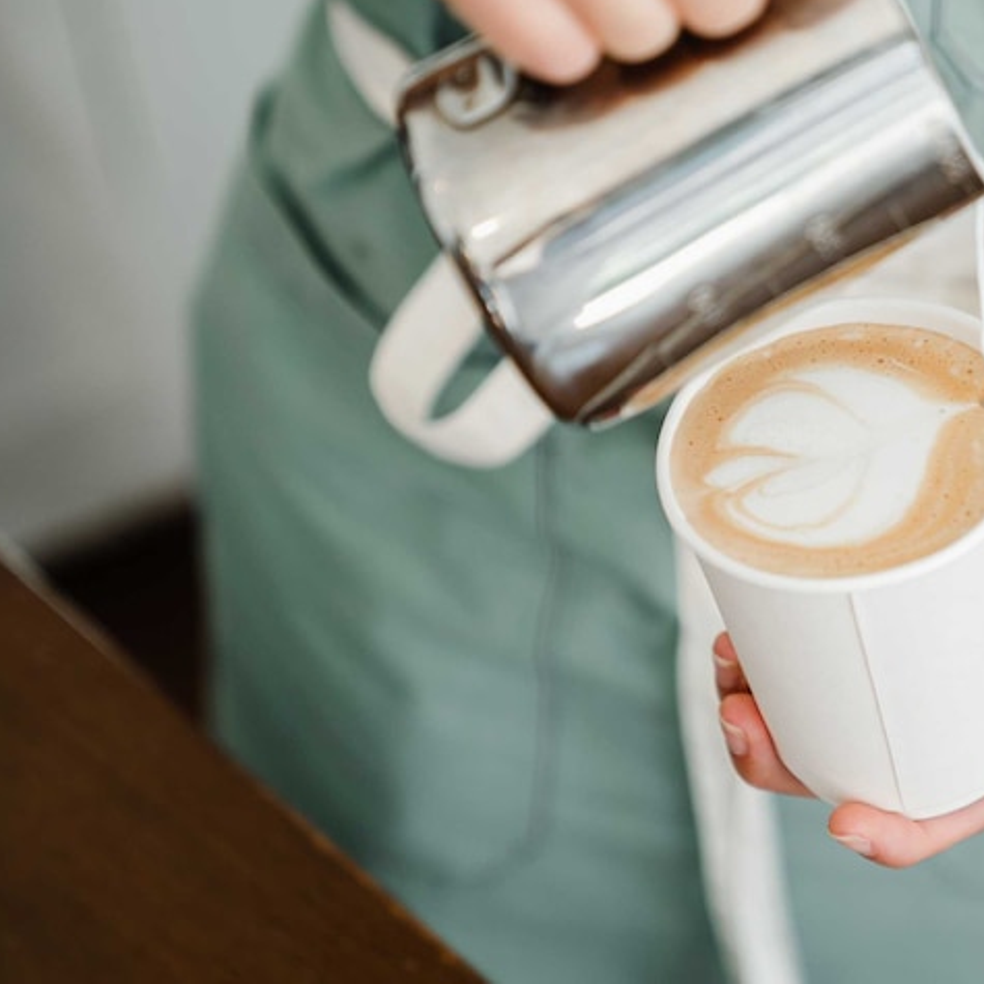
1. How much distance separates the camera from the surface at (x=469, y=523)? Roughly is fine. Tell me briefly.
The surface at (x=469, y=523) sits about 77 centimetres away.
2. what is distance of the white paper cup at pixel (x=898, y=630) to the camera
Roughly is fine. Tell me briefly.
Approximately 58 centimetres.
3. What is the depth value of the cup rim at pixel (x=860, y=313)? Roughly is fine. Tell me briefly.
Depth: 64 centimetres.
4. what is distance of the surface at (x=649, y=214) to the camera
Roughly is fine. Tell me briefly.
The camera is 56 centimetres from the surface at (x=649, y=214).
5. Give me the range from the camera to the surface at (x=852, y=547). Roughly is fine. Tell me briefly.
Its depth is about 59 centimetres.
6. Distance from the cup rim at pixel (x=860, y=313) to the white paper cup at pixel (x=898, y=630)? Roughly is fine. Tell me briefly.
9 centimetres or so.
